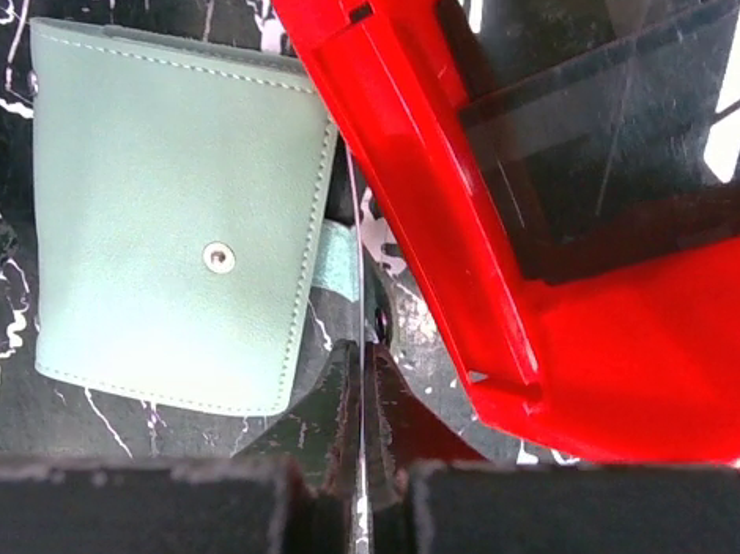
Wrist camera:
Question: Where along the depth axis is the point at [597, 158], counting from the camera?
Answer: 158 millimeters

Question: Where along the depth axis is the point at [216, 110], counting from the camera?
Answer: 161 millimeters

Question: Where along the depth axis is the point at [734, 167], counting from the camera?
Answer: 154 millimeters

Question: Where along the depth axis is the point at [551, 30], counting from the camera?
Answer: 150 millimeters

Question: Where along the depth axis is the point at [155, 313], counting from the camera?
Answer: 183 millimeters

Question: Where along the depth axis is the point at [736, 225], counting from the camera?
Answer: 161 millimeters

